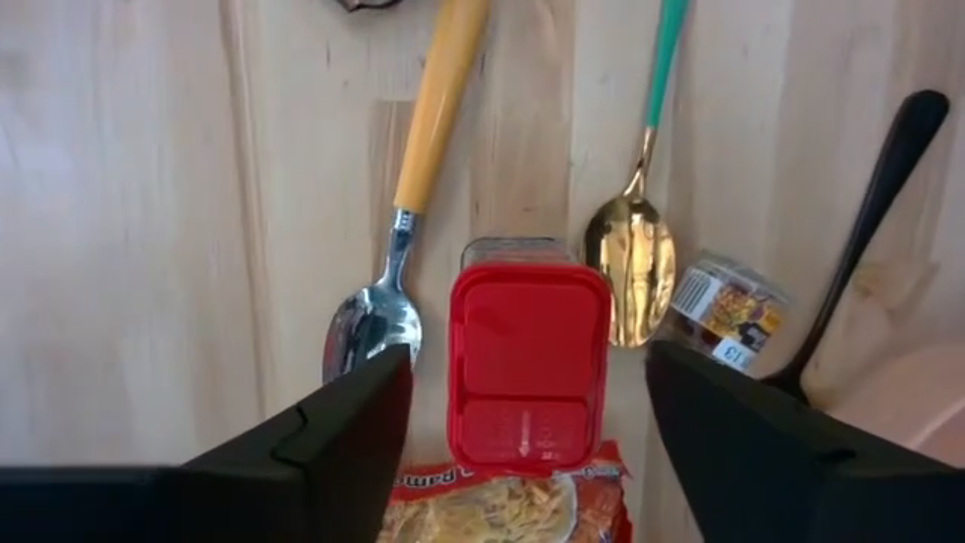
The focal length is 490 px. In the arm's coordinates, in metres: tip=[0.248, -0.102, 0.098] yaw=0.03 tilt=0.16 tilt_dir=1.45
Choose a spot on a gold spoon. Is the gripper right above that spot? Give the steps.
Gold spoon: pixel (631, 248)
Where the gripper would land: (519, 321)
Error right in the picture ≈ 0.050 m
Error up in the picture ≈ 0.013 m
Picture right, in the arm's axes = (cos(yaw), sin(yaw)) = (cos(0.03), sin(0.03)) = (1.000, 0.030)
Picture up, in the arm's axes = (-sin(yaw), cos(yaw)) = (-0.030, 1.000)
Move = error right × picture right + error up × picture up = 0.050 × (1.000, 0.030) + 0.013 × (-0.030, 1.000) = (0.050, 0.014) m
New position = tip + move = (0.248, -0.102) + (0.050, 0.014) = (0.298, -0.088) m
Length of the move = √(0.050² + 0.014²) = 0.052 m
Lined up (within 0.02 m)? 0.052 ≥ 0.02, so no
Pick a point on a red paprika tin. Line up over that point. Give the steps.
Red paprika tin: pixel (529, 367)
Where the gripper would land: (519, 321)
Error right in the picture ≈ 0.003 m
Error up in the picture ≈ -0.014 m
Picture right, in the arm's axes = (cos(yaw), sin(yaw)) = (cos(0.03), sin(0.03)) = (1.000, 0.030)
Picture up, in the arm's axes = (-sin(yaw), cos(yaw)) = (-0.030, 1.000)
Move = error right × picture right + error up × picture up = 0.003 × (1.000, 0.030) + (-0.014) × (-0.030, 1.000) = (0.003, -0.014) m
New position = tip + move = (0.248, -0.102) + (0.003, -0.014) = (0.251, -0.116) m
Length of the move = √(0.003² + (-0.014)²) = 0.014 m
Lined up already (within 0.02 m)? 0.014 < 0.02, so yes
